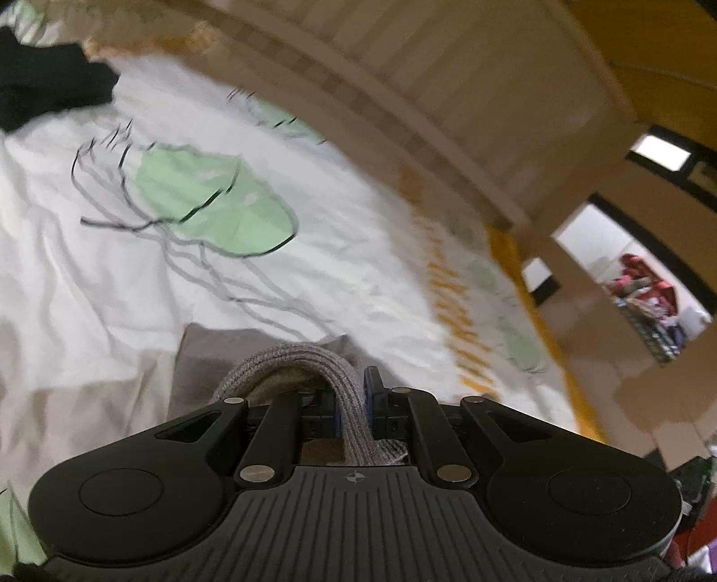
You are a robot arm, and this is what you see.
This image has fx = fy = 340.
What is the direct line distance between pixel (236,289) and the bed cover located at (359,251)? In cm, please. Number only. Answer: 24.3
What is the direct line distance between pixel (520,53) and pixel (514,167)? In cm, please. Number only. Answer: 46.5
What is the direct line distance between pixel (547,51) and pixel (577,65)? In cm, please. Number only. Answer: 15.2
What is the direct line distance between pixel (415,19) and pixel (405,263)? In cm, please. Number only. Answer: 91.2
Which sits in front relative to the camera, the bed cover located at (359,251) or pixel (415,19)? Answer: bed cover located at (359,251)
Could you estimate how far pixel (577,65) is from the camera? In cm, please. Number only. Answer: 82.9
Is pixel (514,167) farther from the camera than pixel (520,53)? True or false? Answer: True
